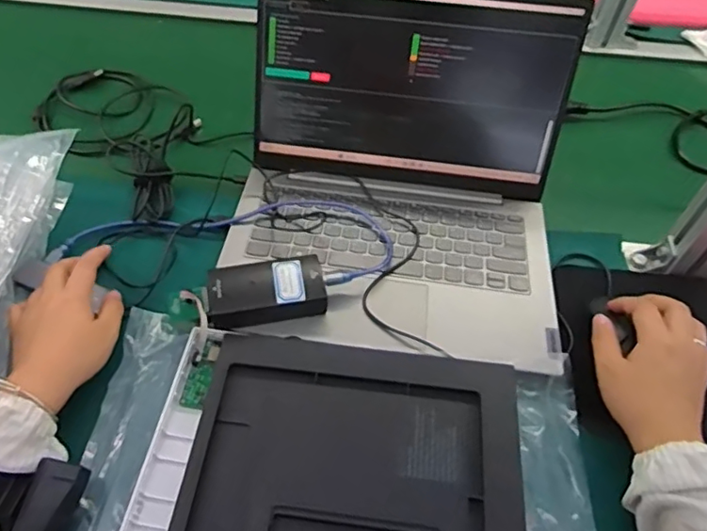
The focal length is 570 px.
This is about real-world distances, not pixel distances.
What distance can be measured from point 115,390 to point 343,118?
14.07 inches

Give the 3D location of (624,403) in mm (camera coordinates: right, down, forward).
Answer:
(215, 110, 465)

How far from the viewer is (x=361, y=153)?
634 mm

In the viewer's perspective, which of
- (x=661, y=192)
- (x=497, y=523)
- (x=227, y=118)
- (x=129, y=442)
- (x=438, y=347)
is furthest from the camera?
(x=227, y=118)

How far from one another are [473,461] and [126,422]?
0.277 m

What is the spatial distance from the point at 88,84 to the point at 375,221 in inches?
17.96

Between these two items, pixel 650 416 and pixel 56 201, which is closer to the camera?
pixel 650 416

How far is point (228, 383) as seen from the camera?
1.543ft

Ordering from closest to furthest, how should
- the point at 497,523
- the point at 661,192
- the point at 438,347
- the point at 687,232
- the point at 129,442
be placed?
1. the point at 497,523
2. the point at 129,442
3. the point at 438,347
4. the point at 687,232
5. the point at 661,192

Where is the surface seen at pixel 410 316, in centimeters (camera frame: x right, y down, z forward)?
(5.2, 4.7, 53.0)

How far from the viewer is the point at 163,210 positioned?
58.7cm

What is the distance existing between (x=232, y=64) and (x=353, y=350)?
56.4 cm

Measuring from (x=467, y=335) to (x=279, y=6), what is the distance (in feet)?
1.211

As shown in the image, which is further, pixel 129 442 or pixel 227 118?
pixel 227 118

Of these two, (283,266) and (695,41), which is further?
(695,41)

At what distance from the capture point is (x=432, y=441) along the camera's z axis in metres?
0.440

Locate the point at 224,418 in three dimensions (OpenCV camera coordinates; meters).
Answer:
(-0.104, 0.123, 0.454)

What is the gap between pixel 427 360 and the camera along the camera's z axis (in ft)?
1.582

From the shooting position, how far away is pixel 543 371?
494 mm

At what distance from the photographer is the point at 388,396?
46.3 cm

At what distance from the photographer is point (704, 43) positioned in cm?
88.5

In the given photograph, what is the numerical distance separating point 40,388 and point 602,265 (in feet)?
1.757

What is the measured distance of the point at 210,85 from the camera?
86.7 cm
